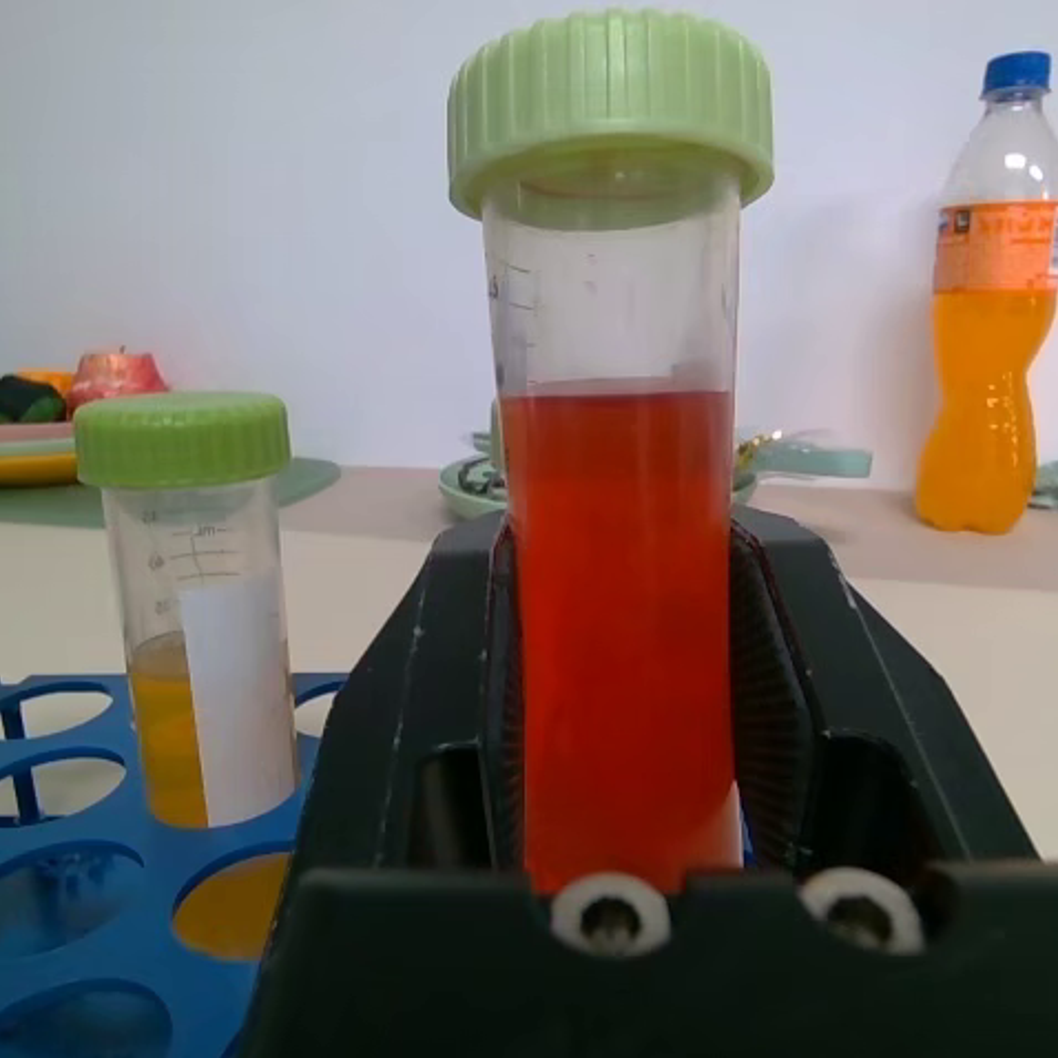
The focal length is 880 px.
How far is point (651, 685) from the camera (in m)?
0.086
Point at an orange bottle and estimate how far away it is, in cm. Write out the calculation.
Pixel: (992, 302)
Edge pixels: (971, 530), (1019, 52)
Span in the image = sqrt((1019 - 971)^2 + (530 - 52)^2) = 480 px
Actual span: about 25.1 cm
Distance from the camera = focal length * actual span / span in the image = 880 * 25.1 / 480 = 46.0 cm
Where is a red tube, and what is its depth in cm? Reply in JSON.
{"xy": [614, 596], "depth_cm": 8.4}
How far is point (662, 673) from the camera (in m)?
0.086
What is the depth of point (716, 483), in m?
0.087
